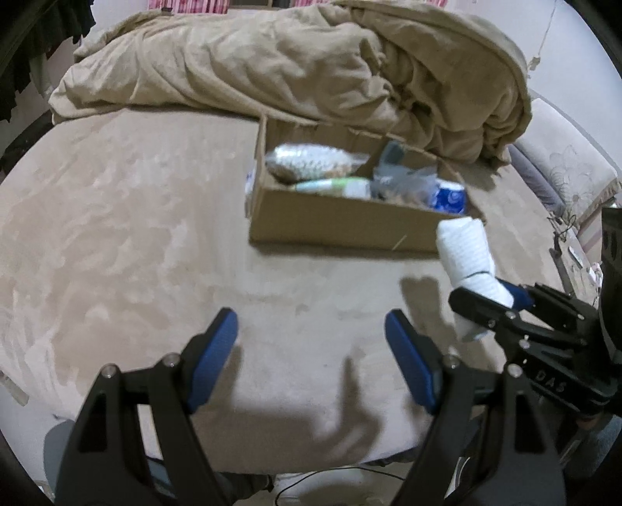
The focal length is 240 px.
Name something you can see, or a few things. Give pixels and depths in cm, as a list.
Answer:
- rumpled tan duvet (271, 62): 29.3 cm
- beige plush bed (116, 241): 16.7 cm

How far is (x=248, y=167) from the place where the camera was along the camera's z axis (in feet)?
0.870

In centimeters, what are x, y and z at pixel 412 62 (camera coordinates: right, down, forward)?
(18.8, -34.5, 30.2)

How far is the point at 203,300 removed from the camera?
163 millimetres

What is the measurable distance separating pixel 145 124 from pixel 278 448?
1.543ft

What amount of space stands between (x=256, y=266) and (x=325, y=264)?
2.37 inches

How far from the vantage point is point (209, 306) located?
0.162 metres

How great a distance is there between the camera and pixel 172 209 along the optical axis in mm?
202

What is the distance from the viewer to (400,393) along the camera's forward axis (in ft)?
0.537

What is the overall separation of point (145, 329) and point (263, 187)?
13.4 centimetres

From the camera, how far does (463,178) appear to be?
1.454ft

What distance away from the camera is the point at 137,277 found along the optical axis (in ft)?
0.515

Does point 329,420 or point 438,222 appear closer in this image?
point 329,420

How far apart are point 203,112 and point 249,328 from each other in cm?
38.2

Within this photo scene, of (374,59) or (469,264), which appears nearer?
(469,264)

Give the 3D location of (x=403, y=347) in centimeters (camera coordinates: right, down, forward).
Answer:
(4.1, 4.1, 9.2)

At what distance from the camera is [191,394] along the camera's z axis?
6.3 cm
